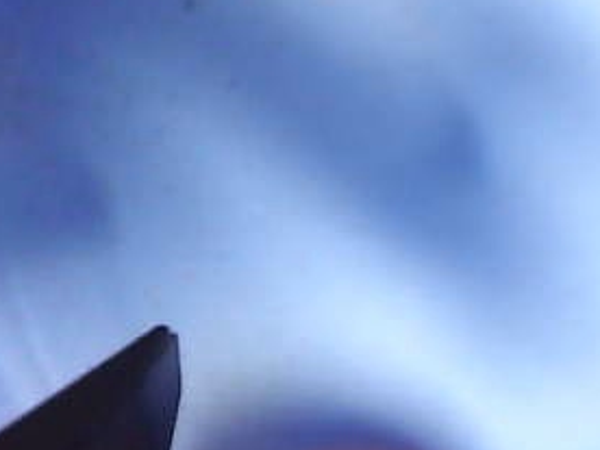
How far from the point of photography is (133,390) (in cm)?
11.1

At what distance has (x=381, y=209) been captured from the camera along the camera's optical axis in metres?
0.175

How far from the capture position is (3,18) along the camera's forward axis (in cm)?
16.8

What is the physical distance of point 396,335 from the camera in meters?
0.178

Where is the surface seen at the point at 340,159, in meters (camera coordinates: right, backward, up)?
(0.007, -0.175, 0.011)

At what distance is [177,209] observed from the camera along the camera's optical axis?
0.575 feet

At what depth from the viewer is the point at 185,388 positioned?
7.06 inches

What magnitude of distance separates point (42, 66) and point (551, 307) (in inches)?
3.84

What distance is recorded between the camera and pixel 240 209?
17.5 centimetres

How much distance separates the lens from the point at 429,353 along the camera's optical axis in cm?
17.8

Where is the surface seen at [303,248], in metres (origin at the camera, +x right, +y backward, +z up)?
(0.001, -0.176, -0.004)

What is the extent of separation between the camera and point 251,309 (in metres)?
0.177

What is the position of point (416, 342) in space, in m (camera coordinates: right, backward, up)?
(0.021, -0.178, -0.021)
